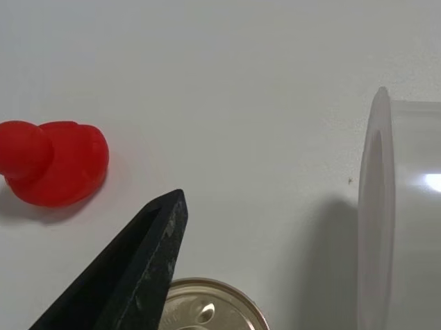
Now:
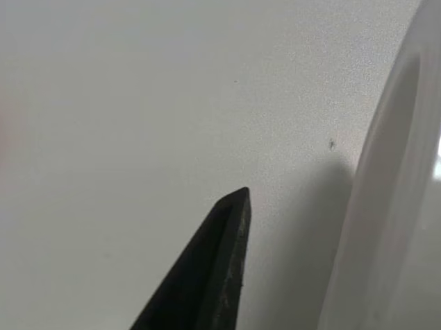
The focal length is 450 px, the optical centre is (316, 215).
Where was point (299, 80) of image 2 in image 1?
[329, 136]
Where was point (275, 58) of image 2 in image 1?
[313, 121]
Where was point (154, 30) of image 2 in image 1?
[231, 103]
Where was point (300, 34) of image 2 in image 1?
[331, 105]
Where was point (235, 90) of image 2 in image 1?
[284, 143]
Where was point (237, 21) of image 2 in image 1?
[288, 96]
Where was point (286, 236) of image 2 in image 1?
[317, 242]
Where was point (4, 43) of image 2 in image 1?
[134, 113]
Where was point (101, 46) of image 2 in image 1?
[196, 114]
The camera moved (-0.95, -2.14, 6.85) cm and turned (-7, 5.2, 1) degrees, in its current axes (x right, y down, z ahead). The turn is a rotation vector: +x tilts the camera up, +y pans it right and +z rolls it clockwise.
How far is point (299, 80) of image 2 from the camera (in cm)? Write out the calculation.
In image 1: (329, 136)
Lens distortion: small
Corrected for the turn = (329, 136) rotated by (7, -5.2, -1) degrees = (286, 78)
Parallax in x = 286 − 299 = -13 px
Pixels from centre = 286 − 316 = -30 px
Depth = (focal length × move right − pixels from centre × move ahead) / parallax = (450 × (-0.95) − (-30) × 6.85) / (-13) = (-427.5 − (-205.5)) / (-13) = -222 / (-13) = 17.1 cm
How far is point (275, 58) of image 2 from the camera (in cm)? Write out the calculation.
In image 1: (313, 121)
Lens distortion: small
Corrected for the turn = (313, 121) rotated by (7, -5.2, -1) degrees = (269, 62)
Parallax in x = 269 − 275 = -6 px, too small to triangulate
Depth by eye ≈ 17.9 cm
